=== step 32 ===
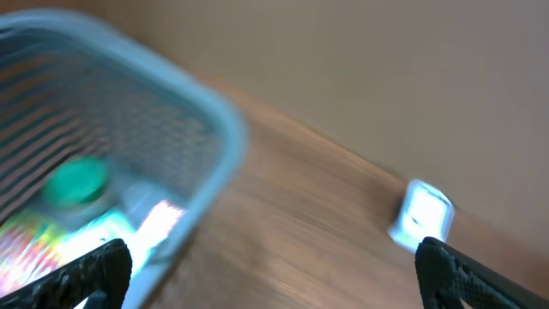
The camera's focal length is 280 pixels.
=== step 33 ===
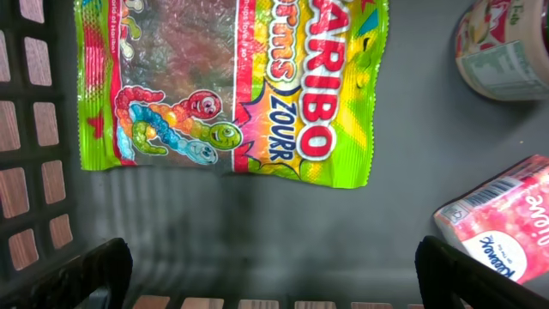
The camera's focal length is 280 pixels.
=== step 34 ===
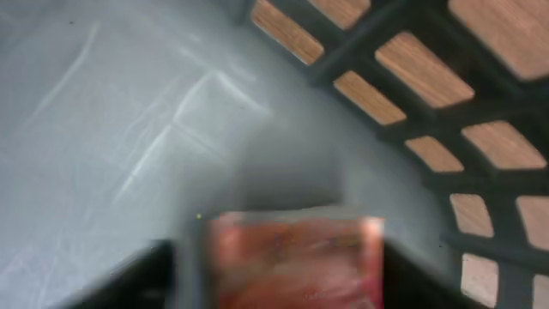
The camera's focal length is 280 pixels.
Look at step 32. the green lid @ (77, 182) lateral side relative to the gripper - left
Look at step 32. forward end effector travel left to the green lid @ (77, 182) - 10.1 inches
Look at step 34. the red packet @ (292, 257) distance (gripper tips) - 0.9 inches
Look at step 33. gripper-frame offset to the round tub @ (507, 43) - 4.1 inches right, 2.5 inches up, 2.4 inches forward
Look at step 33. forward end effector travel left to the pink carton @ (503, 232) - 2.0 inches
